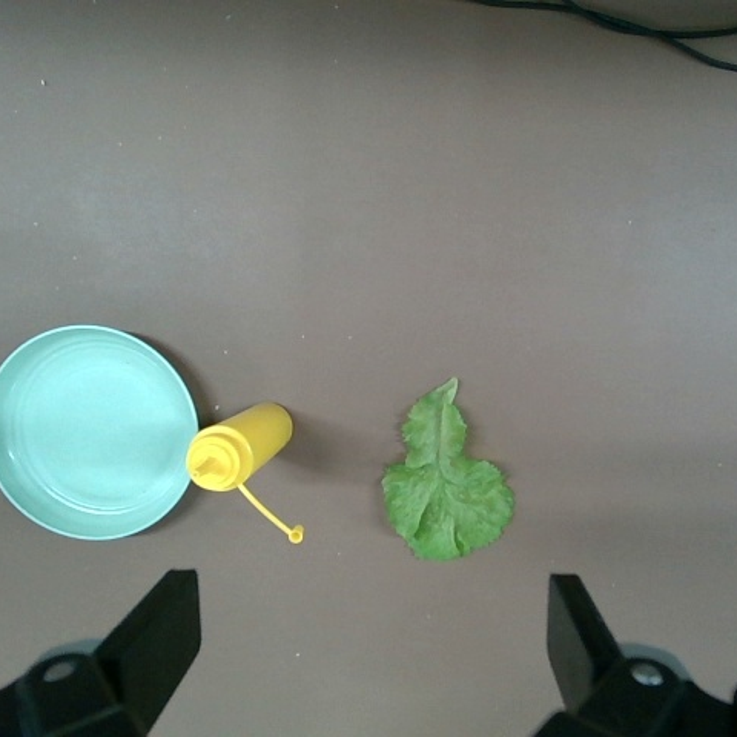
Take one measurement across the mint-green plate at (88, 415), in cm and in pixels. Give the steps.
Physical size ≈ 19.6 cm
Edges: (70, 535), (105, 327)
Size in the image = sqrt((105 - 70)^2 + (535 - 327)^2) = 211 px
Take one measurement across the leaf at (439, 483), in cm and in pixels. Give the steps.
Physical size ≈ 14.0 cm
Edges: (408, 419), (472, 550)
Size in the image = sqrt((472 - 408)^2 + (550 - 419)^2) = 146 px
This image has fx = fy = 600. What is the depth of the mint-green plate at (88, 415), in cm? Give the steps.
Depth = focal length * physical size / size in the image = 600 * 19.6 / 211 = 55.7 cm
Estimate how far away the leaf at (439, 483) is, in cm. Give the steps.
Depth = focal length * physical size / size in the image = 600 * 14.0 / 146 = 57.5 cm
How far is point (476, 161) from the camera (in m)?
0.53
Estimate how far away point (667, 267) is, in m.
0.54
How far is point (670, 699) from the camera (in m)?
0.10
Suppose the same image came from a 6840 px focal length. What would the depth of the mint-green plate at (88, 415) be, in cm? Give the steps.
Depth = focal length * physical size / size in the image = 6840 * 19.6 / 211 = 635.4 cm
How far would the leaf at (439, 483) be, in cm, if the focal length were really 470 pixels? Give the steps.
Depth = focal length * physical size / size in the image = 470 * 14.0 / 146 = 45.1 cm
